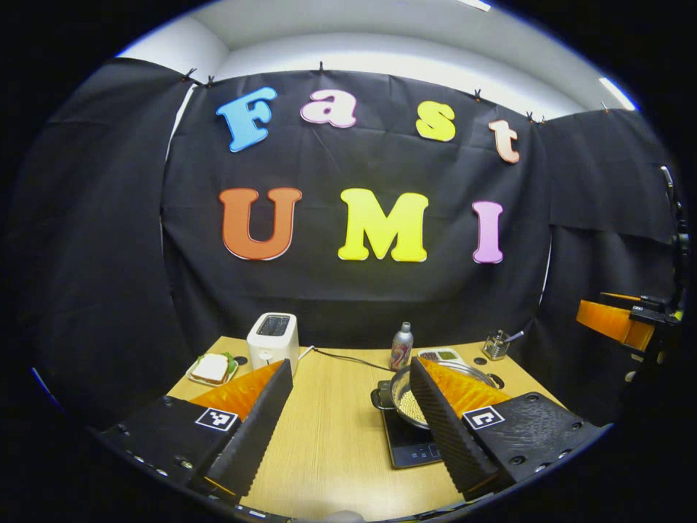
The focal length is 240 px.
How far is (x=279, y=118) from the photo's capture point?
0.67 metres

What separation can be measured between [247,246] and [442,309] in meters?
0.83

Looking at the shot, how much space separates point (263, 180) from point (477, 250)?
0.89m

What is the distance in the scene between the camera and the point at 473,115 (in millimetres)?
730

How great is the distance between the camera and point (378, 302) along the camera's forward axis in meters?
0.87

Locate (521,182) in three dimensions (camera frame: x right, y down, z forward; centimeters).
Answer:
(82.8, -43.8, 83.1)

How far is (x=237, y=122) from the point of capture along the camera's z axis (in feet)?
2.12

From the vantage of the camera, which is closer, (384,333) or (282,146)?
(282,146)

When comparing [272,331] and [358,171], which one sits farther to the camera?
[358,171]

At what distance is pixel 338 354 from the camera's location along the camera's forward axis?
2.329 feet

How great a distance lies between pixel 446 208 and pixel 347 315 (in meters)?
0.61

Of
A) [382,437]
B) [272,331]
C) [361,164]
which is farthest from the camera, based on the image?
[361,164]

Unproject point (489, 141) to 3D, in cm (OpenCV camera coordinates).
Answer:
(62.4, -61.6, 76.6)

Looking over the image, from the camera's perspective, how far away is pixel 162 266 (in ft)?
2.31

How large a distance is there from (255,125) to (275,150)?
0.15 m

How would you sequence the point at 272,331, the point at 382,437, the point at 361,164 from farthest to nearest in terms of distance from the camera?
the point at 361,164 > the point at 272,331 > the point at 382,437

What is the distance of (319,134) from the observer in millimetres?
704

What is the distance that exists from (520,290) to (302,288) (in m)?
1.04

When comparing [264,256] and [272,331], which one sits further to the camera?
[264,256]

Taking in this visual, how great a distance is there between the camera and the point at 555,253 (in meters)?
0.82

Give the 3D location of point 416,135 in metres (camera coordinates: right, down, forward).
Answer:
(0.254, -0.548, 0.741)

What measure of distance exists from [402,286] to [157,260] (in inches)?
38.54

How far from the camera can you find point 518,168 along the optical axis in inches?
32.19
